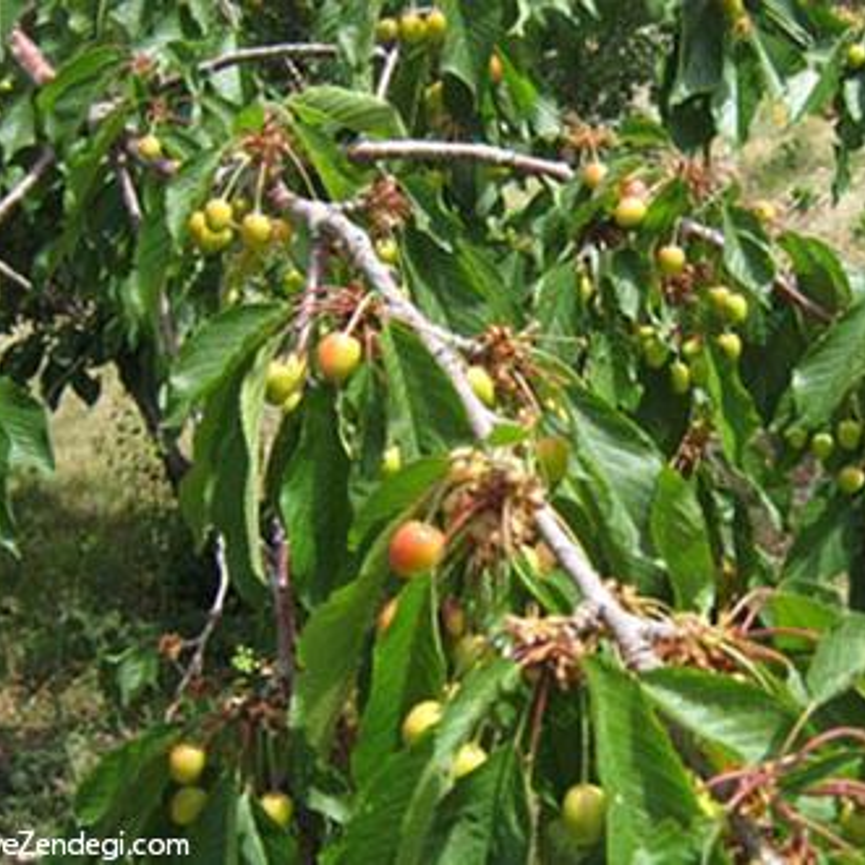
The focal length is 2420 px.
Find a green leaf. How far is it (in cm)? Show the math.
Location: (398, 678)
Endpoints: (361, 785), (429, 578)
Apparent span = √((429 − 361)² + (785 − 578)²) = 218 px
Actual span ≈ 8.1 cm
Depth = focal length × actual span / apparent span = 2420 × 8.1 / 218 = 89.9 cm
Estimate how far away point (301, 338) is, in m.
1.056
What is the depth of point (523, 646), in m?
0.864
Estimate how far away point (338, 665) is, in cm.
94.7
